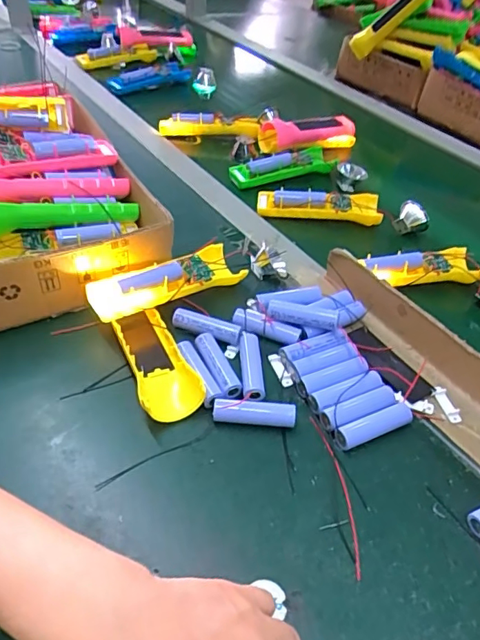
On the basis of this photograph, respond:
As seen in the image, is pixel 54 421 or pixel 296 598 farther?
pixel 54 421

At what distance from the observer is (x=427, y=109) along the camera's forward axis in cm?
89.6

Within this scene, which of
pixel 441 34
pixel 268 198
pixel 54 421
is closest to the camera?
pixel 54 421

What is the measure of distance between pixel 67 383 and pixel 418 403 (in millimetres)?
297

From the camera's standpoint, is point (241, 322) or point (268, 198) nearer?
point (241, 322)

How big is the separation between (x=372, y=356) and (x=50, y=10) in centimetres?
120.6

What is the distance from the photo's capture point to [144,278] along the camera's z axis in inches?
18.34

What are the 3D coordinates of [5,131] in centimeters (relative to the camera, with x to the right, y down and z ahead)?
(-27.2, -21.9, 58.6)

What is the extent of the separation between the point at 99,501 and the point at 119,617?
0.163 m

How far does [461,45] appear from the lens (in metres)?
0.840

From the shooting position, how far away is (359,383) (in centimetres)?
42.5

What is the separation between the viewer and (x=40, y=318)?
476 mm

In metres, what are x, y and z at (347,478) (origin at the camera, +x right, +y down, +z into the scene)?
(0.081, 0.119, 0.378)

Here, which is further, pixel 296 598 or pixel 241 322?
pixel 241 322

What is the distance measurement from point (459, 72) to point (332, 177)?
0.308 meters

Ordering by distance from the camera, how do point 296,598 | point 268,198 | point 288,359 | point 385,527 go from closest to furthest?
point 296,598 → point 385,527 → point 288,359 → point 268,198

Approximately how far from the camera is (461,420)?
1.362 ft

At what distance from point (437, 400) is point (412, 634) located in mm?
183

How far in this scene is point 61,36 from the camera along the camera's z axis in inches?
44.20

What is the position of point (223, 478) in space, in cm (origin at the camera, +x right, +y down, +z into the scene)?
(-1.2, 11.8, 37.3)

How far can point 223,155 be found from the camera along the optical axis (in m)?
0.798

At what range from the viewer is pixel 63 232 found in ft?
1.686

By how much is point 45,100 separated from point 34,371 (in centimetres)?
33.9
